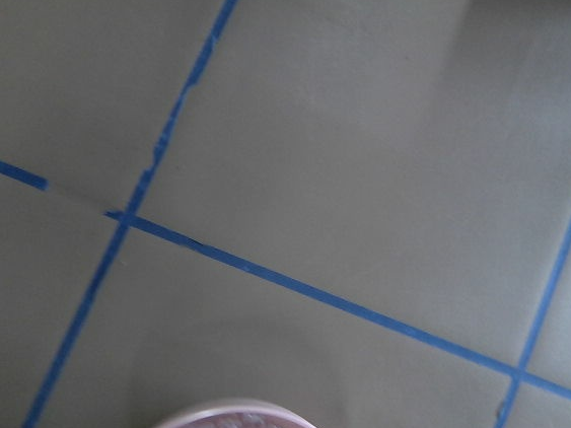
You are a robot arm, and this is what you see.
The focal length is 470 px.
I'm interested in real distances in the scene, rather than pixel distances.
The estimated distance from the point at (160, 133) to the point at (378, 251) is 226 millimetres.
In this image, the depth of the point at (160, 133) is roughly 415 millimetres.
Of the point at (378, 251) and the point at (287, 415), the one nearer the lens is the point at (287, 415).
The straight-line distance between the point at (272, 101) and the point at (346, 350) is 239 millimetres.
